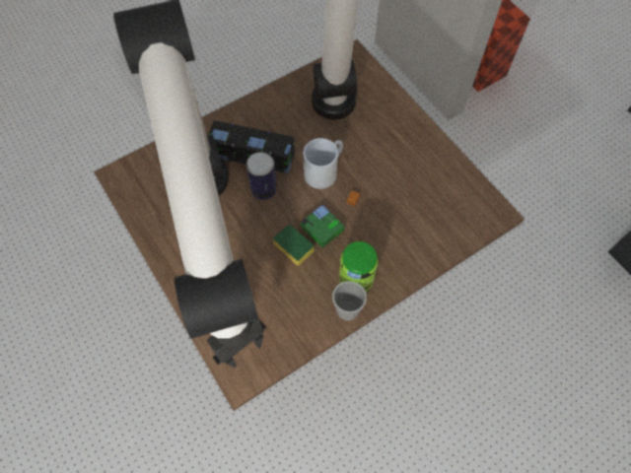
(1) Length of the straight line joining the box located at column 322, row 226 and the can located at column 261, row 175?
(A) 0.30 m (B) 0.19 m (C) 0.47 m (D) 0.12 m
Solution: B
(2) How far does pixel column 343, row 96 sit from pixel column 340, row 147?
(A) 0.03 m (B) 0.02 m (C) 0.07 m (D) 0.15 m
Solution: D
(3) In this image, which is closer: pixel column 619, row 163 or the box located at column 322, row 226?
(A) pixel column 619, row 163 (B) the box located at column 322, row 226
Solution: B
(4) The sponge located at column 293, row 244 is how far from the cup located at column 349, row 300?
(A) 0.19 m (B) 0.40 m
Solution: A
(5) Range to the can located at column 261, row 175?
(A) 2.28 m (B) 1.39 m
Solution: B
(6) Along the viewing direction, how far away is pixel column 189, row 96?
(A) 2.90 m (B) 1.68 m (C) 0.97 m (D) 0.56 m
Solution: C
